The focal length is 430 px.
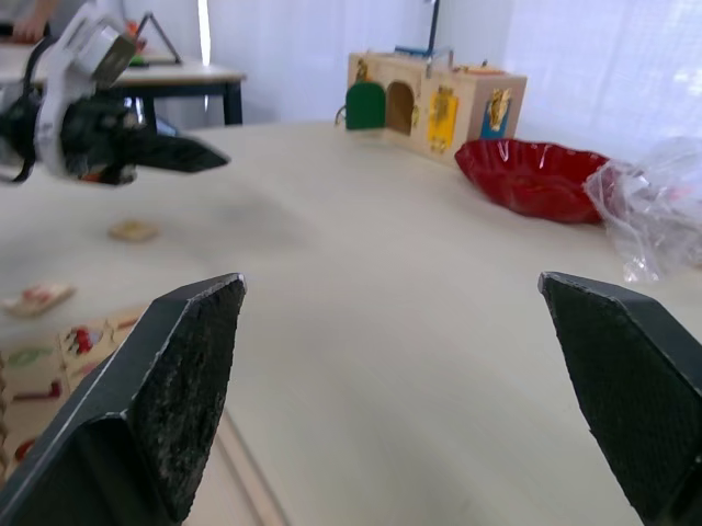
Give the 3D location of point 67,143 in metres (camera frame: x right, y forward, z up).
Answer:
(-0.192, 0.286, 0.080)

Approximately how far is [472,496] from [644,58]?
0.69m

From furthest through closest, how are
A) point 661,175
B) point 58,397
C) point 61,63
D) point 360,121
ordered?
point 360,121 → point 661,175 → point 61,63 → point 58,397

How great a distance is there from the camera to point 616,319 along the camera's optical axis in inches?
2.89

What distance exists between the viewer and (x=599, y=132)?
0.67 metres

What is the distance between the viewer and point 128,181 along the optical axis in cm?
33.6

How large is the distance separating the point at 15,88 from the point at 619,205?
521mm

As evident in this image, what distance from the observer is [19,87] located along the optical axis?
0.972ft

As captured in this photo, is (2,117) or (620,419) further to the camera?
(2,117)

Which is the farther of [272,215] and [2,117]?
[272,215]

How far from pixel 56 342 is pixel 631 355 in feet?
0.96

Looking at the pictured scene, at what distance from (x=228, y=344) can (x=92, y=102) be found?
28.5cm

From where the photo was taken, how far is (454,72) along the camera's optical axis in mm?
576

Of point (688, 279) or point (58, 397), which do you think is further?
point (688, 279)

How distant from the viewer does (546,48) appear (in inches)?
29.16

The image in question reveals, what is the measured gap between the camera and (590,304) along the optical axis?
8.1 cm

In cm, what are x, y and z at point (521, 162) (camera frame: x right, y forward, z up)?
(23.4, 58.3, 13.5)

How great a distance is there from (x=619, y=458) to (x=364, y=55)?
0.74 meters

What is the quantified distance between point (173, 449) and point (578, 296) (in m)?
0.08

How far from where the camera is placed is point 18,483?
0.05 m

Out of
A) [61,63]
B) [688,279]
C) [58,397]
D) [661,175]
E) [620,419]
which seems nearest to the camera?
[620,419]

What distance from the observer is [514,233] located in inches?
17.03

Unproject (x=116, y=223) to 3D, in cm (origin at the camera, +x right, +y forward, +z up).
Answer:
(-22.3, 40.5, 3.6)
